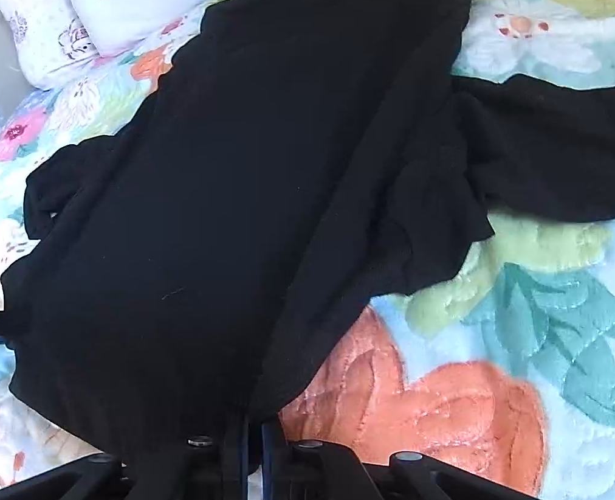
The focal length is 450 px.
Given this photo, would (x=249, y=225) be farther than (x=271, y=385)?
Yes

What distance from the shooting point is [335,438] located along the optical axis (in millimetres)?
148

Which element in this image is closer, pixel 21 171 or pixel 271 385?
pixel 271 385

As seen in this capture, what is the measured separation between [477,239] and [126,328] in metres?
0.173

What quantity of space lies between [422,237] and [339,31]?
24.8cm

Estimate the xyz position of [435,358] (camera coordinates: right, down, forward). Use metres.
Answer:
(0.046, 0.037, 0.155)

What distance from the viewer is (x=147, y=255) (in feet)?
0.815

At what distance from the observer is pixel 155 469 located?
0.076m

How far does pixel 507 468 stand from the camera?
4.69 inches

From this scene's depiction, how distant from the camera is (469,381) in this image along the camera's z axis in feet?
0.472

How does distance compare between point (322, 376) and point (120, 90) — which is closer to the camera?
point (322, 376)

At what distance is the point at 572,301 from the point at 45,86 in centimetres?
94.5

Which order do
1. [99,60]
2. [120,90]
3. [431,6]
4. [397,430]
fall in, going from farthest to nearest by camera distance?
[99,60]
[120,90]
[431,6]
[397,430]

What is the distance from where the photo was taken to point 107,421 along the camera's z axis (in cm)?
18.9

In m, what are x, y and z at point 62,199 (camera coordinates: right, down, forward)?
(-0.223, -0.053, 0.377)

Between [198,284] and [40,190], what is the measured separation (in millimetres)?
294

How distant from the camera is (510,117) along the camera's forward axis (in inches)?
8.36

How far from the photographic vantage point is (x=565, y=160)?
7.03 inches

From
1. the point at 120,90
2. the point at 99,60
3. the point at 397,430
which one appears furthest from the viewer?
the point at 99,60

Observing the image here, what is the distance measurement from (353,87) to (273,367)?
19.8 cm

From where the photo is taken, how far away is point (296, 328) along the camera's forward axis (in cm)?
16.3

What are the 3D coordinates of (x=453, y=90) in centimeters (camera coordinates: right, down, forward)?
(8.5, -9.3, 24.3)

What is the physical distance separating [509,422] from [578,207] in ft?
0.297
